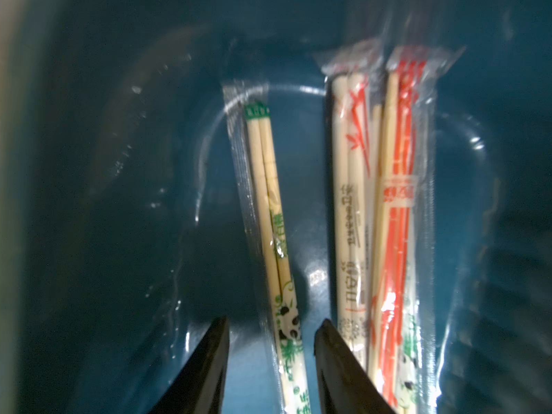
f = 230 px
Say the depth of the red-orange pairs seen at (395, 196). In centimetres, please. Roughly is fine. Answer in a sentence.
From the look of it, the red-orange pairs seen at (395, 196) are 9 cm from the camera.
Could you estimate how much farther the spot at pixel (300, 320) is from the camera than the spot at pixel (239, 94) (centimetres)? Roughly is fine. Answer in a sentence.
The range offset of the spot at pixel (300, 320) beyond the spot at pixel (239, 94) is 2 cm.
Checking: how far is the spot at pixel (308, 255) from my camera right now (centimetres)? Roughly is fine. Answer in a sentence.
The picture puts the spot at pixel (308, 255) at a depth of 10 cm.
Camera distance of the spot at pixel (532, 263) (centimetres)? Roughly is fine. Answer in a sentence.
The distance from the camera to the spot at pixel (532, 263) comes out to 9 cm.
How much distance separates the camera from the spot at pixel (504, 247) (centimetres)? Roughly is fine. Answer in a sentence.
The picture puts the spot at pixel (504, 247) at a depth of 10 cm.
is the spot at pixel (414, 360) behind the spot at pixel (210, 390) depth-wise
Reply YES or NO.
YES
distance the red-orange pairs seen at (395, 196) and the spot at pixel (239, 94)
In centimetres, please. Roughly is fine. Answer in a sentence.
Measured point to point, the red-orange pairs seen at (395, 196) and the spot at pixel (239, 94) are 7 cm apart.
